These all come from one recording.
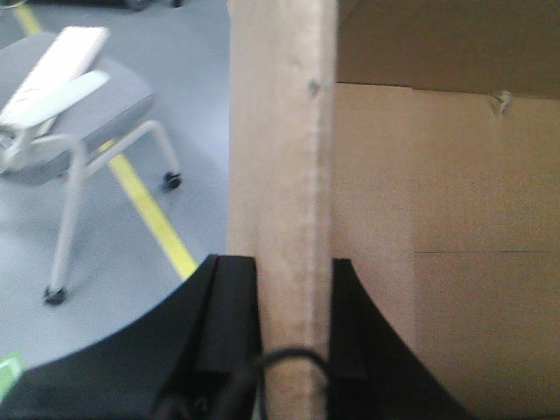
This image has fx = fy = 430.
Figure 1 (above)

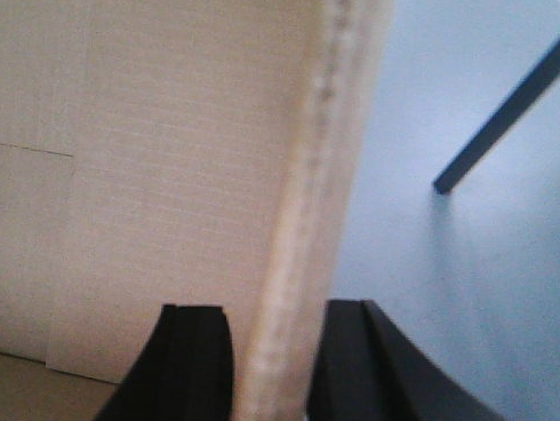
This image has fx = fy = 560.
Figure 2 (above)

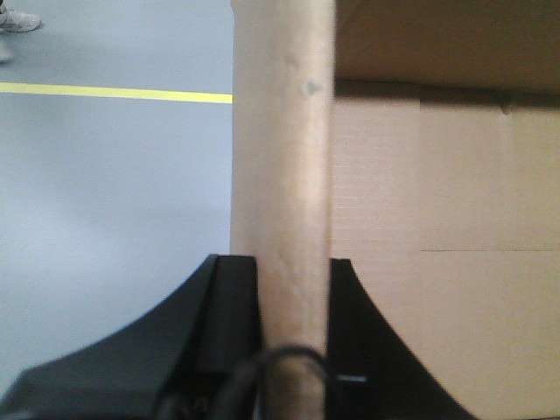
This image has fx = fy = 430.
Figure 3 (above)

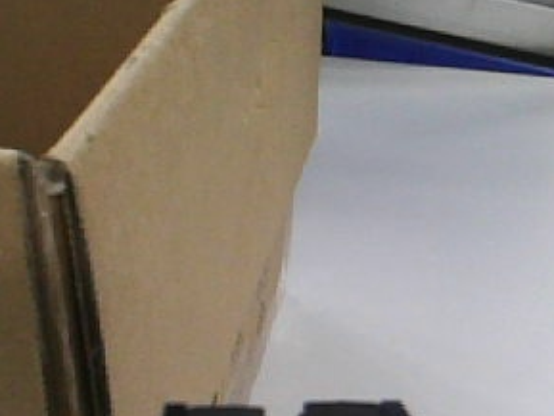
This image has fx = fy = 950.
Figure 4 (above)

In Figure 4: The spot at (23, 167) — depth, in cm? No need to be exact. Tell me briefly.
Close to 14 cm.

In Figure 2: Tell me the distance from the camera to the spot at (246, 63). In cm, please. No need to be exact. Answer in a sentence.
I'd say 29 cm.

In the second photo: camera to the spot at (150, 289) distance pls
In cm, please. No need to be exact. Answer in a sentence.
That's 31 cm.

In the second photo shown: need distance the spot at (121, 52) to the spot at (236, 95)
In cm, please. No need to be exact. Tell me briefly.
Best guess: 7 cm.

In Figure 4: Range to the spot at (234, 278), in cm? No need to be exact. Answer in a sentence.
It's roughly 28 cm from the lens.

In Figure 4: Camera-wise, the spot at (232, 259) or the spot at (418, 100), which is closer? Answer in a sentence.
That's the spot at (232, 259).

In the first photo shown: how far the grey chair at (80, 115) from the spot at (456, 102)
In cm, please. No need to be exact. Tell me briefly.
approx 98 cm

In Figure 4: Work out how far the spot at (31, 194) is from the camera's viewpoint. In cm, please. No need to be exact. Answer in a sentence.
That's 14 cm.

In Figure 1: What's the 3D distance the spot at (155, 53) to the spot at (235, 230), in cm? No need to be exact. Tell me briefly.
Straight line: 203 cm.

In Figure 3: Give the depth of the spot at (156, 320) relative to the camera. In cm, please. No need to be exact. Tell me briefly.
Estimated at 8 cm.

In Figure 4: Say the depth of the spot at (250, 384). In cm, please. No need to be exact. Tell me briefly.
About 36 cm.

